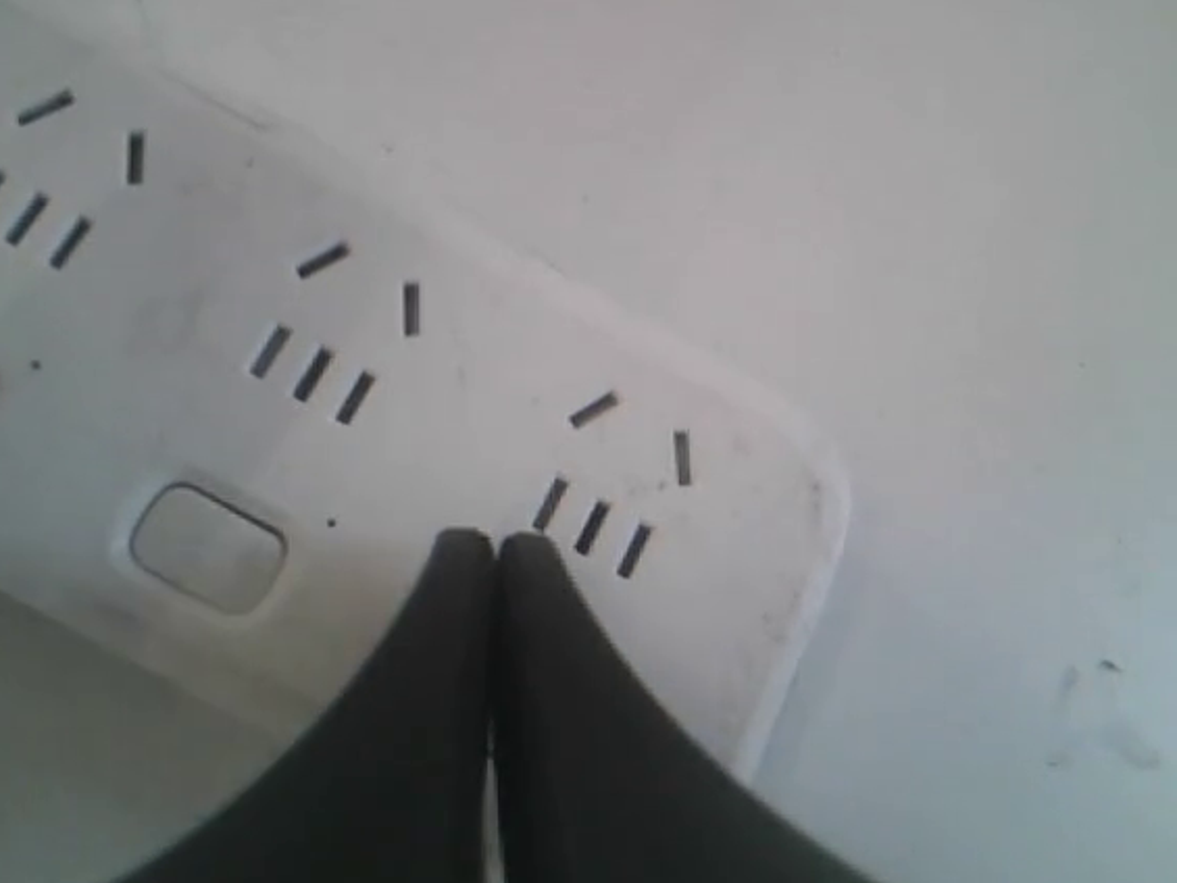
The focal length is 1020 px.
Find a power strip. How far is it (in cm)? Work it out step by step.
Position in the image: (184, 380)
Endpoints: (144, 662), (379, 191)
Size in the image = √((379 − 144)² + (662 − 191)²) = 526 px
Real size ≈ 7.5 cm
Distance from the camera = focal length × real size ÷ size in the image = 1020 × 7.5 ÷ 526 = 14.5 cm
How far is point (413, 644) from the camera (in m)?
0.095
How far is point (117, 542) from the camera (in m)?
0.139
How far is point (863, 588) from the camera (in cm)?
15.4
